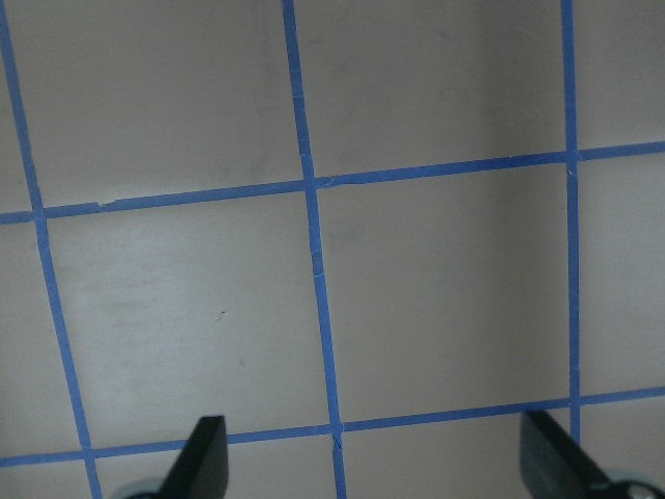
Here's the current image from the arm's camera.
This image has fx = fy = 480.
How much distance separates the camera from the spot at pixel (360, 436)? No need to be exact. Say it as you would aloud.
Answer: forty-eight centimetres
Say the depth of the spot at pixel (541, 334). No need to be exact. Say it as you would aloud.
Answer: forty-seven centimetres
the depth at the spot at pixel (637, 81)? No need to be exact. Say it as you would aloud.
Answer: forty-three centimetres
